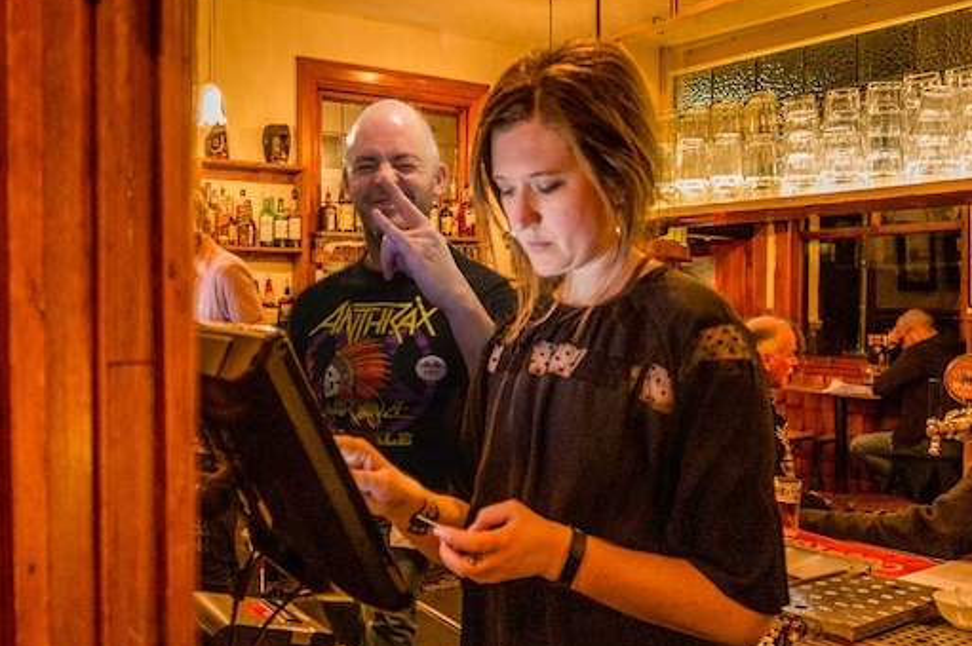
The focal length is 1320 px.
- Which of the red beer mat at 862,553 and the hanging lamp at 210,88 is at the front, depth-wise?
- the red beer mat
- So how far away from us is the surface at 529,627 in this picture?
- 164.1 centimetres
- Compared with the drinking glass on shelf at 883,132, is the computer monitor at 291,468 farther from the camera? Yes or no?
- no
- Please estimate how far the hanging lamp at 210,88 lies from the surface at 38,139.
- 394.8 centimetres
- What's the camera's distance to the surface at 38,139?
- 121.1 centimetres
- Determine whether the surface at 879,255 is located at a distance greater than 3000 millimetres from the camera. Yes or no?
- yes
